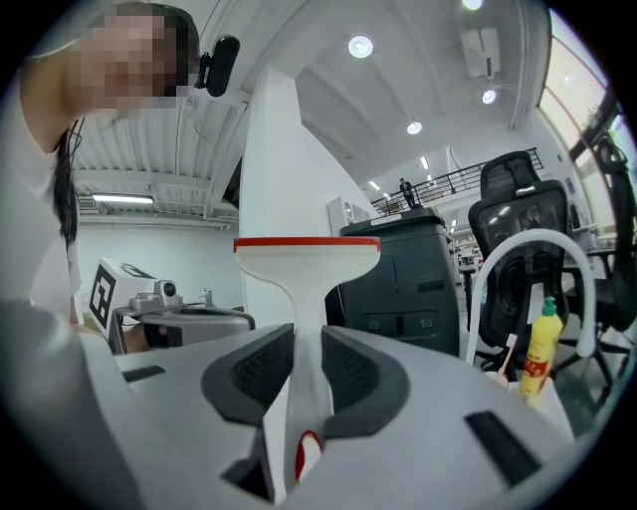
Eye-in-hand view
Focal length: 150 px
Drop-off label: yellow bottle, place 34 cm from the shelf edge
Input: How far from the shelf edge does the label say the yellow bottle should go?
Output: 34 cm
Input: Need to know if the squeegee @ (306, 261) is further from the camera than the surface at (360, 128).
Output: No
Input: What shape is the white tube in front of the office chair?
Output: It is curved into an upside-down U, like an arch.
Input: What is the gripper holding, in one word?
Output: Squeegee
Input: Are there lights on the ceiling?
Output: Yes, several are lit.
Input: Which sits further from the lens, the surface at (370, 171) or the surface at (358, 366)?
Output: The surface at (370, 171)
